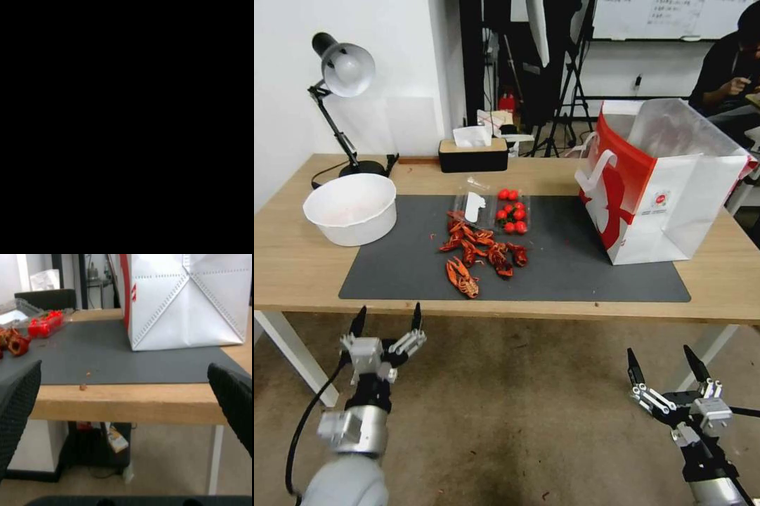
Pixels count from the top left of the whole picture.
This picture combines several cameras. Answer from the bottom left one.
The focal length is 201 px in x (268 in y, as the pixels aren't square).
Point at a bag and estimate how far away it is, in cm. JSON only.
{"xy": [188, 283], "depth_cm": 32.4}
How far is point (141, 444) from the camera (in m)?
1.378
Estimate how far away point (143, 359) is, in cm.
31.3
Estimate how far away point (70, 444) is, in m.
1.268
